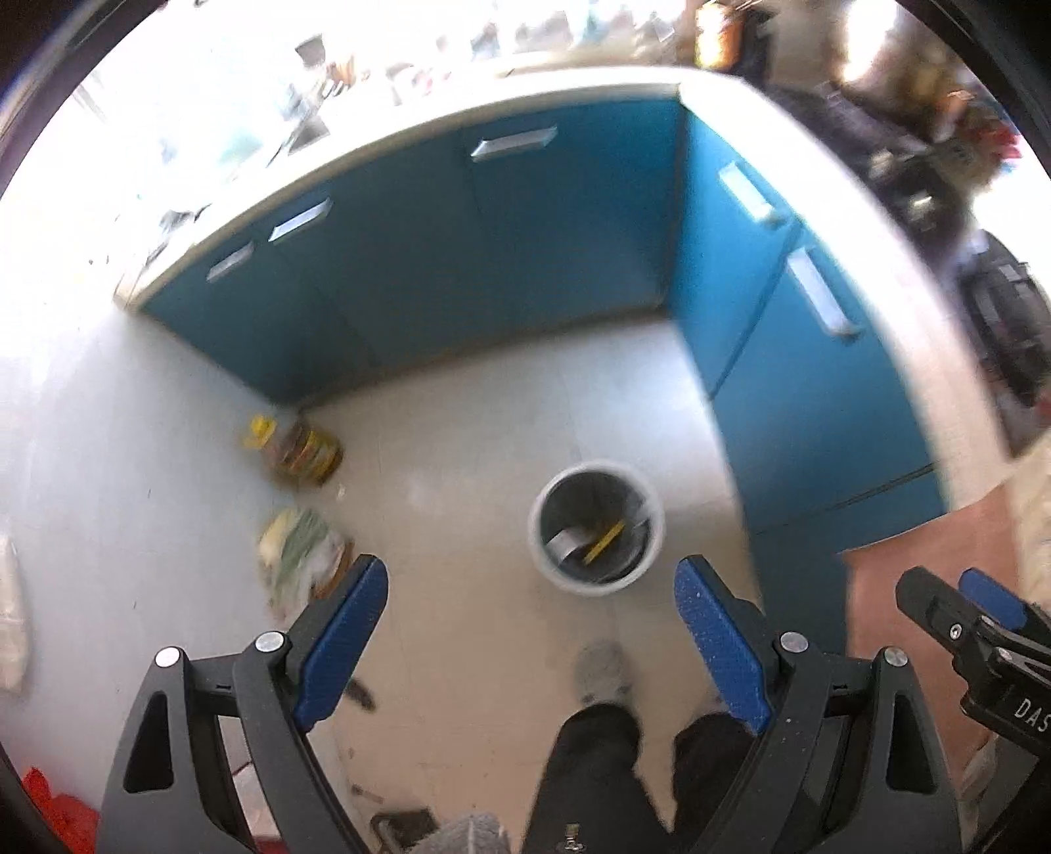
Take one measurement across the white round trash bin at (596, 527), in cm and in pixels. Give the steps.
True size ≈ 24.7 cm
Edge pixels: (532, 542), (661, 514)
Apparent size = √((661 - 532)² + (542 - 514)²) = 132 px
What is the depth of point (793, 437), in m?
0.52
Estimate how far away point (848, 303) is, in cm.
30.8
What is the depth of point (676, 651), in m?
0.84
